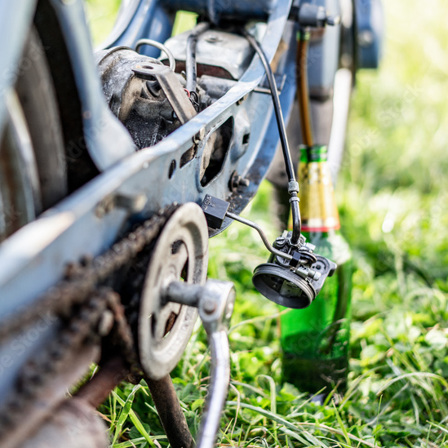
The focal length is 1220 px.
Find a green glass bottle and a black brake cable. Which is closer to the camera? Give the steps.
Green glass bottle: at (331, 303), depth ≈ 108.5 cm
Black brake cable: at (283, 139), depth ≈ 95.7 cm
Comparison: 95.7 < 108.5
Closer to the camera: black brake cable
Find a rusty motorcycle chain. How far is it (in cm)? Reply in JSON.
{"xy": [67, 341], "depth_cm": 71.3}
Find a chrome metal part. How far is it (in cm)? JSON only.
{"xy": [220, 368], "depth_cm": 77.5}
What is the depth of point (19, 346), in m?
0.713
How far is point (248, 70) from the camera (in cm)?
98.8
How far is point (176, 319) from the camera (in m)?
0.830
